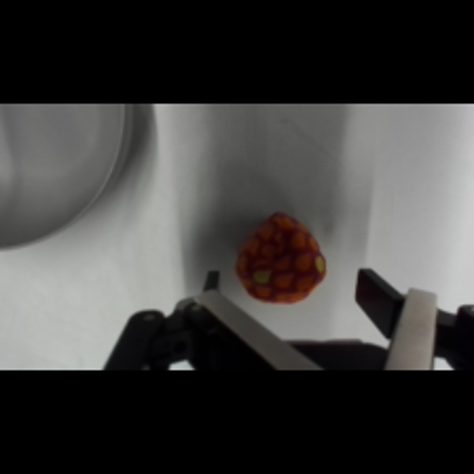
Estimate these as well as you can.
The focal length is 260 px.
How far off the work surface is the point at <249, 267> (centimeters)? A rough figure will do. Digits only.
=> 5
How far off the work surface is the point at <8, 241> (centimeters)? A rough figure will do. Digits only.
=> 6
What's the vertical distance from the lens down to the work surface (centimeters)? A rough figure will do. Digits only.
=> 21
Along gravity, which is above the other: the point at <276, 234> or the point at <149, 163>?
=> point at <276, 234>
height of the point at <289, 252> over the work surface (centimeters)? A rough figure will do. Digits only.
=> 5
